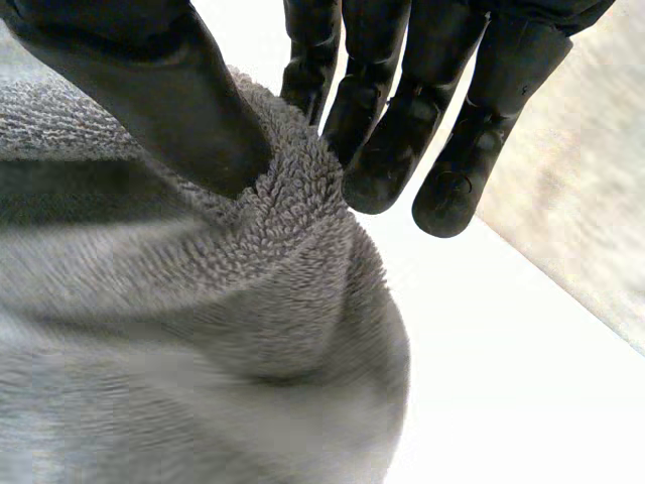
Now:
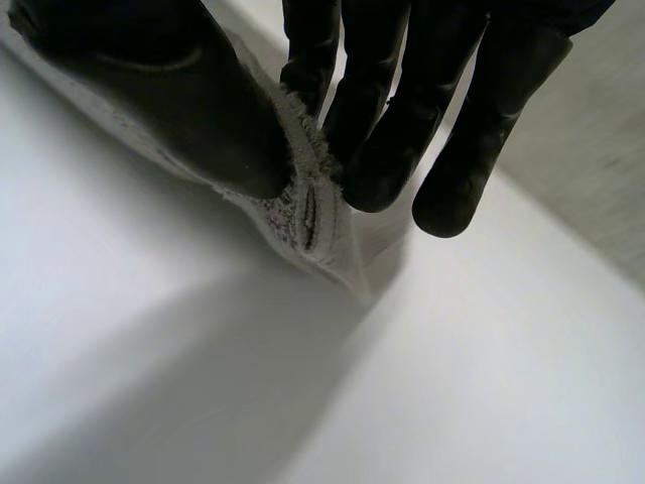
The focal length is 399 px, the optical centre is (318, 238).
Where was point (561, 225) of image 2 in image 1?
out of view
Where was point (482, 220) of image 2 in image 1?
out of view
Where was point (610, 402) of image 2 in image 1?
out of view
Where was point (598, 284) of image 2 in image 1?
out of view
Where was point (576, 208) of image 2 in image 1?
out of view
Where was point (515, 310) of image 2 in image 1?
out of view
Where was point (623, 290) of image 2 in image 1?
out of view
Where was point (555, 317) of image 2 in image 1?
out of view
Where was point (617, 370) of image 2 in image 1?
out of view
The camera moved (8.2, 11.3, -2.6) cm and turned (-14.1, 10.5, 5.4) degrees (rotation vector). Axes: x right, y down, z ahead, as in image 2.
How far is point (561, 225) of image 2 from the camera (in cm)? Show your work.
Match in image 1: out of view, so can't triangulate
Depth by eye ≈ 59.5 cm
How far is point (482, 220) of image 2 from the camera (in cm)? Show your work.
Match in image 1: out of view, so can't triangulate
Depth by eye ≈ 50.2 cm
